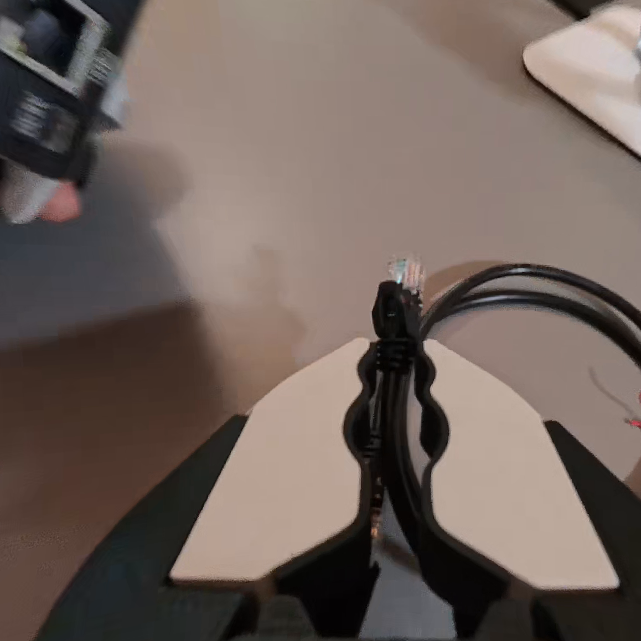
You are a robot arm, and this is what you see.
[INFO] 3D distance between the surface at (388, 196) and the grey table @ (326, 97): 8 cm
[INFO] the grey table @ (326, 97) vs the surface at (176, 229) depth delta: 6 cm
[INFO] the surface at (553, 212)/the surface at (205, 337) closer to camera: The surface at (205, 337)
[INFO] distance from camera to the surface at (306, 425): 9 cm
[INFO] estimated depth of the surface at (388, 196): 24 cm
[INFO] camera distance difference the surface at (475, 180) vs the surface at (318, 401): 15 cm
